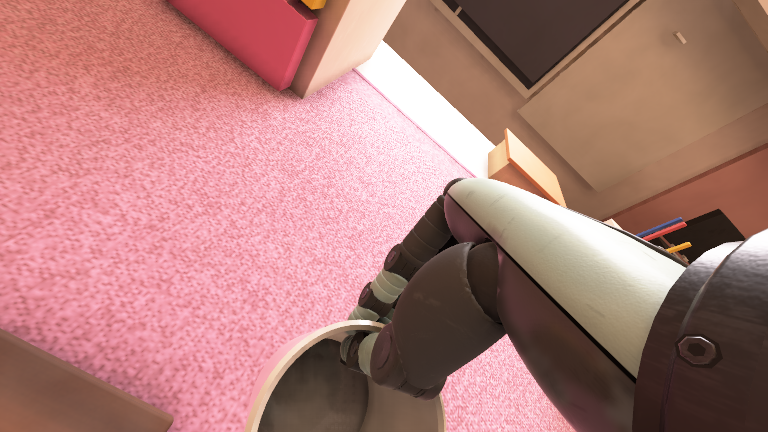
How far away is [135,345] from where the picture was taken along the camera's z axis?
8.72 inches

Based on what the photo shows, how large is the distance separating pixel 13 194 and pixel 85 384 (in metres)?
0.177

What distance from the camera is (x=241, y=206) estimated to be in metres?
0.336

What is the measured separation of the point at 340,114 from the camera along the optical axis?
564 mm

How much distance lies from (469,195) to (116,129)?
0.386 meters

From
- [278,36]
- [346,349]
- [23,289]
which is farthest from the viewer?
[278,36]

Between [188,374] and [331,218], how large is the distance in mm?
235

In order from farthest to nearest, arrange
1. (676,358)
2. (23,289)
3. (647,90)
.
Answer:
(647,90) > (23,289) > (676,358)

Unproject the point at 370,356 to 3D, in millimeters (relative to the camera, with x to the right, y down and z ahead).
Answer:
(-5, 55, 109)

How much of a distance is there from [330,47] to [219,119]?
0.215 metres

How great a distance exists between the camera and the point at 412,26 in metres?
2.082

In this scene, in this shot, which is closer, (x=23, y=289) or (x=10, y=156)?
(x=23, y=289)

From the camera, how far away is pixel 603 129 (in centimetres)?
207.3

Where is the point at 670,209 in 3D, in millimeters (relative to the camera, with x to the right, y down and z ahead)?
(2403, -55, 2319)

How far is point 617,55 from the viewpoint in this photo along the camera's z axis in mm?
1795

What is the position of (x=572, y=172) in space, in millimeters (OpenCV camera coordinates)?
(1642, -379, 2409)

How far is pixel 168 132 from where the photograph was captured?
0.331 meters

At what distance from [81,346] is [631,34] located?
2.622m

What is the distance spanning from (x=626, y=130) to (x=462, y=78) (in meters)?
1.261

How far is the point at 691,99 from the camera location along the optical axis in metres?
1.825

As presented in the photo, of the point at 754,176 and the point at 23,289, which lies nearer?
the point at 23,289

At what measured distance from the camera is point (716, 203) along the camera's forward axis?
2.192 meters

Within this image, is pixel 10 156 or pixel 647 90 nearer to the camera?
pixel 10 156
